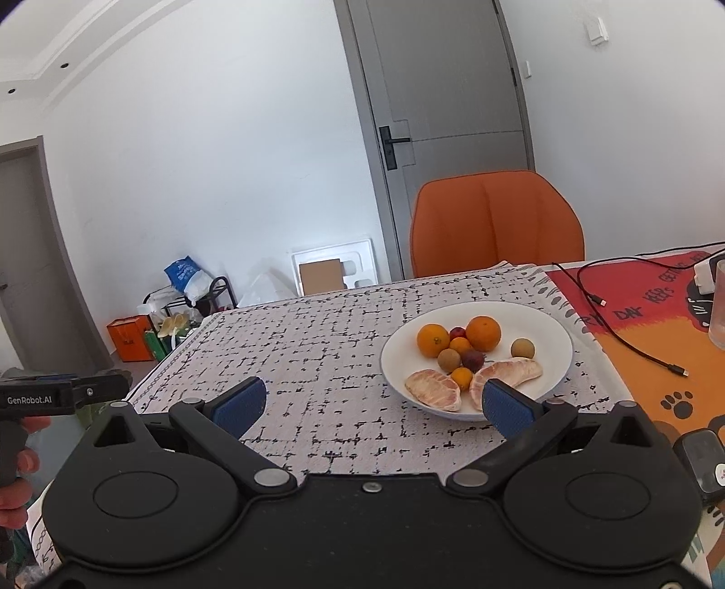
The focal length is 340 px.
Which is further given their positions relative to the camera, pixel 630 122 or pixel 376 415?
pixel 630 122

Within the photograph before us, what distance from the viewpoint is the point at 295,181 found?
5.605ft

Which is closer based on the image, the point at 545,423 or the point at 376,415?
the point at 545,423

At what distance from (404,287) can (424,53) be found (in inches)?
57.38

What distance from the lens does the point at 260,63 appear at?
56.54 inches

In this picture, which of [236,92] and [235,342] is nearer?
[235,342]

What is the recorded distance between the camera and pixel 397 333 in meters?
0.392

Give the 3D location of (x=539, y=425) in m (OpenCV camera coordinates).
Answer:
(0.042, 0.031, 0.073)

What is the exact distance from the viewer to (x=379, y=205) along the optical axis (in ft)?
5.627

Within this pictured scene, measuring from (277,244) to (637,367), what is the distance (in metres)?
1.817

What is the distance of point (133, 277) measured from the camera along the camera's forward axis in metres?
2.021

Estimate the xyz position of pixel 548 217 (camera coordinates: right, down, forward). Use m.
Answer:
(0.455, -0.214, 0.766)

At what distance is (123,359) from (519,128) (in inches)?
121.62

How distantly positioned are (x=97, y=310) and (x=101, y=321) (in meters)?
0.103

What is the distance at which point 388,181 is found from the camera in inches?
65.46

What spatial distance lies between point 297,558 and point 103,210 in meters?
2.738

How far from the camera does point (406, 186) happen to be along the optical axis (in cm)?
166.2

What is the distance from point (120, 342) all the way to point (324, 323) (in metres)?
2.378

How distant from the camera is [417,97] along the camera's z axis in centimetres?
146.7

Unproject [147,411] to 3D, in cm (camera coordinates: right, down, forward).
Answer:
(-31.4, 15.6, 38.1)

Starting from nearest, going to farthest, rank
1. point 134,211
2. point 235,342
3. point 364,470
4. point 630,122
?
1. point 364,470
2. point 235,342
3. point 630,122
4. point 134,211

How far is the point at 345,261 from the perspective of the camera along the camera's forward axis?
1.835 m

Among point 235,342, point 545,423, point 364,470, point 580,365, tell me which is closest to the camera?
point 545,423
